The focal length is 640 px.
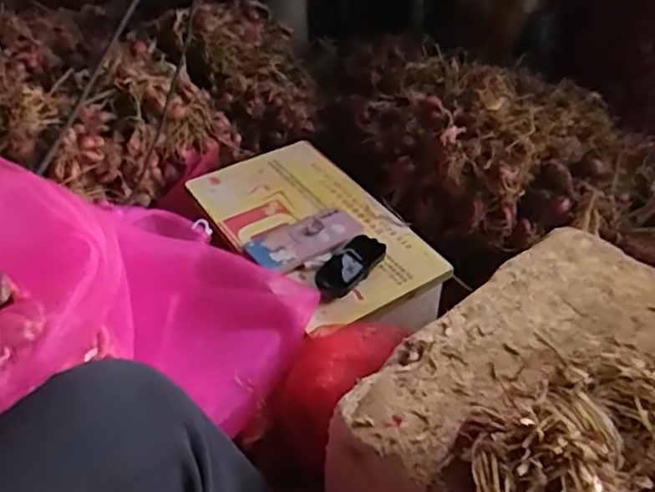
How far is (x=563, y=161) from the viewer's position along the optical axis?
104.1 cm

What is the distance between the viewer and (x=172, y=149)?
1.12 meters

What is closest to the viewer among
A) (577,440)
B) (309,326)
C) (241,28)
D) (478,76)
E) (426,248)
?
(577,440)

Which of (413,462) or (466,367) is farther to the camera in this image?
(466,367)

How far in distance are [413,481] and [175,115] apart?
0.80m

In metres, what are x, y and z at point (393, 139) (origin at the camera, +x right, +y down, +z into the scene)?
(0.112, -0.182, 1.093)

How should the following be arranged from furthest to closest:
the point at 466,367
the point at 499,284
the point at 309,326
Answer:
the point at 309,326
the point at 499,284
the point at 466,367

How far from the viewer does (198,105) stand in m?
1.16

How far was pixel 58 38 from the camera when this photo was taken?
1467 millimetres

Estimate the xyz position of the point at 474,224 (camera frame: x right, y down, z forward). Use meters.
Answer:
(0.234, -0.034, 1.017)

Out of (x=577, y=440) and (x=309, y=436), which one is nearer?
(x=577, y=440)

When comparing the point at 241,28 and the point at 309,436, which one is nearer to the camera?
the point at 309,436

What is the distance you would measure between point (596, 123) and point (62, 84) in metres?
0.96

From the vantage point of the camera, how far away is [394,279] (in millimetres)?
874

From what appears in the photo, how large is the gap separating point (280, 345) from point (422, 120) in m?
0.52

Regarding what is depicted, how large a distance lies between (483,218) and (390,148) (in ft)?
0.67

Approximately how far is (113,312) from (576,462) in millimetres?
355

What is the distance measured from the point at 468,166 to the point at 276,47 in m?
0.64

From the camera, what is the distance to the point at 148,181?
43.00 inches

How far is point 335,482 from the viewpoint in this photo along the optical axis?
2.075ft

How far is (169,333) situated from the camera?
829 mm

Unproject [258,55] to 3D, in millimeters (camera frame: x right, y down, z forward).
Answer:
(-150, -415, 1394)

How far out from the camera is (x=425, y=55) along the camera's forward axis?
1307 millimetres
